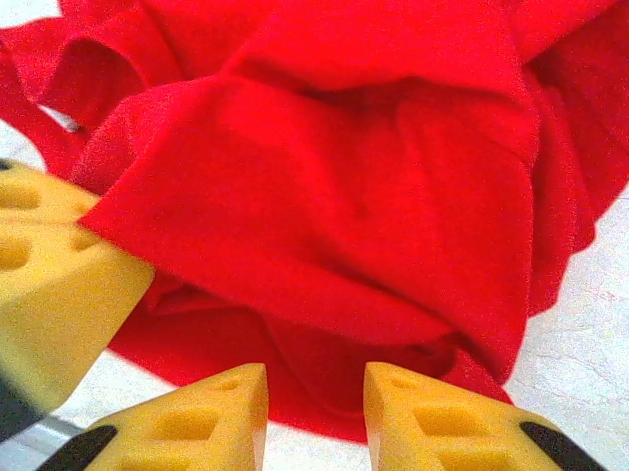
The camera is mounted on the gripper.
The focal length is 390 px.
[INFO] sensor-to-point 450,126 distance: 124 millimetres
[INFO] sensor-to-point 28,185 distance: 89 millimetres
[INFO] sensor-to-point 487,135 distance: 119 millimetres
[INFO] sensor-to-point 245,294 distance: 102 millimetres
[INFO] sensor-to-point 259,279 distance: 105 millimetres
